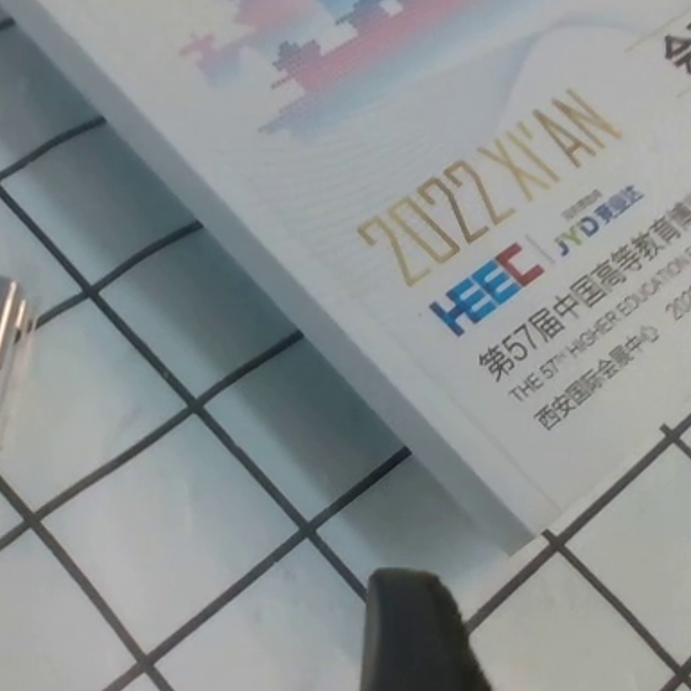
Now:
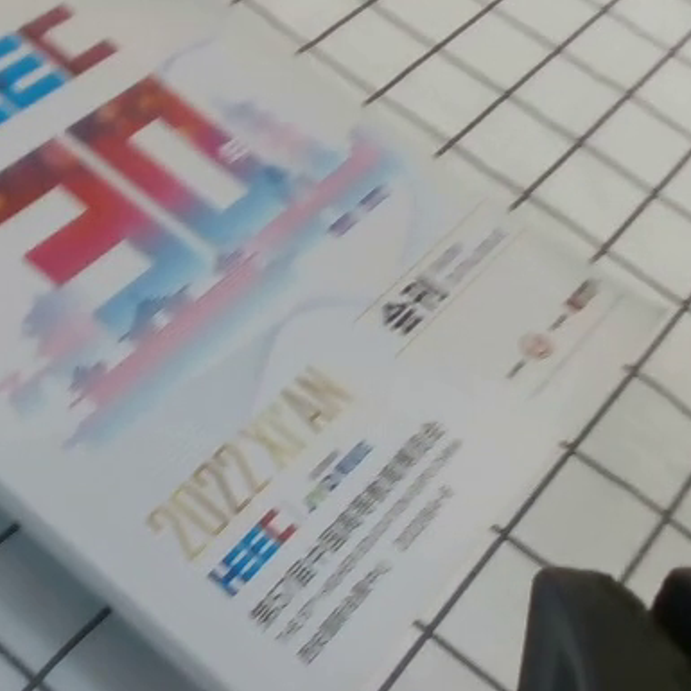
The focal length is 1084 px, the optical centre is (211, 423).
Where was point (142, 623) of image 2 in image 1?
[342, 348]
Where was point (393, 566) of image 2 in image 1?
[662, 335]
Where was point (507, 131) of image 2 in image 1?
out of view
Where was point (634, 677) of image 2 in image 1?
on the gripper
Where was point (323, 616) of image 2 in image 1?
[571, 378]
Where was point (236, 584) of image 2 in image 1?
[463, 322]
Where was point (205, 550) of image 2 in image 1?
[428, 277]
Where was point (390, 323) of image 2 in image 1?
[672, 59]
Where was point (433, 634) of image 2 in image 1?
[678, 440]
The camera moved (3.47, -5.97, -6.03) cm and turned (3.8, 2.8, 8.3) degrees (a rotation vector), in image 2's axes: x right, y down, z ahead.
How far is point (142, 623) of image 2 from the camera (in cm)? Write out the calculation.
In image 1: (342, 348)
Lens distortion: small
Corrected for the turn = (342, 348) rotated by (-3.8, -2.8, -8.3) degrees = (281, 406)
Shift in y = 406 - 623 = -217 px
Pixels from centre = 406 - 423 = -17 px
Depth = (focal length · move down - pixels from centre · move ahead) / shift = (1084 · (-5.97) - (-17) · (-6.03)) / (-217) = (-6471.48 - 102.51) / (-217) = -6573.99 / (-217) = 30.3 cm
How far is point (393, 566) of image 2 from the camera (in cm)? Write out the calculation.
In image 1: (662, 335)
Lens distortion: small
Corrected for the turn = (662, 335) rotated by (-3.8, -2.8, -8.3) degrees = (587, 349)
Shift in y = 349 - 566 = -217 px
Pixels from centre = 349 - 423 = -74 px
Depth = (focal length · move down - pixels from centre · move ahead) / shift = (1084 · (-5.97) - (-74) · (-6.03)) / (-217) = (-6471.48 - 446.22) / (-217) = -6917.7 / (-217) = 31.9 cm
